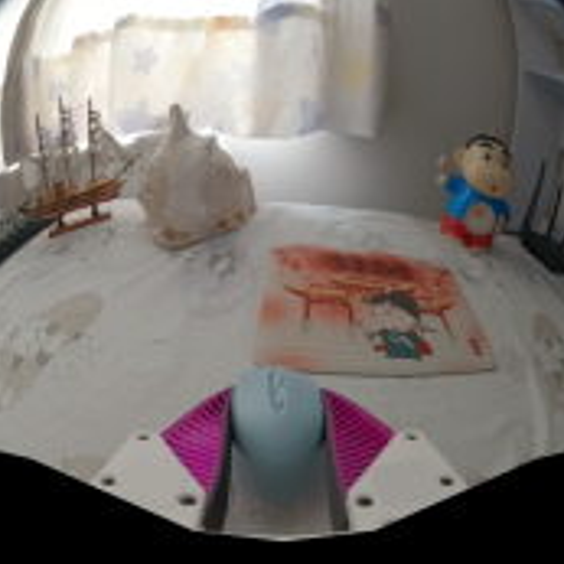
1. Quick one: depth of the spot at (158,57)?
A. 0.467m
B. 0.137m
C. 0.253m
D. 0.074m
A
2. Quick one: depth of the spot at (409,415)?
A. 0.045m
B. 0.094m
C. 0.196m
C
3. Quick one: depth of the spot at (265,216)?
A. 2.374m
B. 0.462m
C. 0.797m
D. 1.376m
B
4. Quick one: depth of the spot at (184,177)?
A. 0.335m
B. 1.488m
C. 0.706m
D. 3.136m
A
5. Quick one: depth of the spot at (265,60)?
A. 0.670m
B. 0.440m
B
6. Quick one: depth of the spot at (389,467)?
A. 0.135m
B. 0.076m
B
